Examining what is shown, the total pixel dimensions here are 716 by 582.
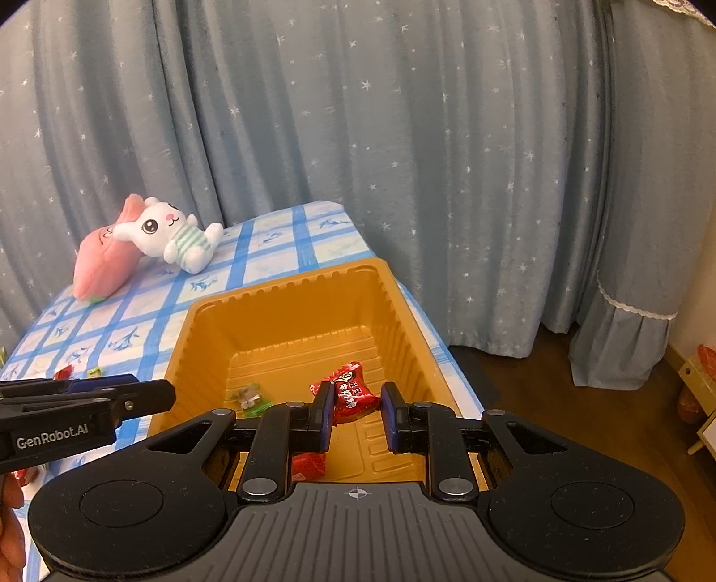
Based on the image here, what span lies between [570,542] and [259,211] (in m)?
0.797

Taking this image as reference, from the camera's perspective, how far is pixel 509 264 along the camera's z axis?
3.329 ft

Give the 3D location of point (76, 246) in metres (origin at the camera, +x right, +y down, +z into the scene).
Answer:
(-0.761, -0.172, 0.664)

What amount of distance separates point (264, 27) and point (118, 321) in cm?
69.6

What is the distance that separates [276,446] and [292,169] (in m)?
0.794

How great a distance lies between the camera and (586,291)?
110.1 cm

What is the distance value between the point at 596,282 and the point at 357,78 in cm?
103.9

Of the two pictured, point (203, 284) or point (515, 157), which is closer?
point (203, 284)

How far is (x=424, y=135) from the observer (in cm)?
77.0

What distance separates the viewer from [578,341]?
1.087 meters

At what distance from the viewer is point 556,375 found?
1117mm

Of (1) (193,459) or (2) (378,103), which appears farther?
(2) (378,103)

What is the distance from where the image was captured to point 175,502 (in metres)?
0.047

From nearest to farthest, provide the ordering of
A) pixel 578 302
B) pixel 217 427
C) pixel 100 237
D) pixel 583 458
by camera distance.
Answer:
pixel 583 458 < pixel 217 427 < pixel 100 237 < pixel 578 302

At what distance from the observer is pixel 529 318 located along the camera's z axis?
1.095m

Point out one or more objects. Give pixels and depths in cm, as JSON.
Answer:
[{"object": "red-wrapped candy", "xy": [351, 394], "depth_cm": 13.7}, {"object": "green-wrapped candy", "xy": [250, 398], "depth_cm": 28.1}]

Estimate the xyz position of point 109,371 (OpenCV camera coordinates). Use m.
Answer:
(-0.335, 0.084, 0.361)

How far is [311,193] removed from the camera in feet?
2.619
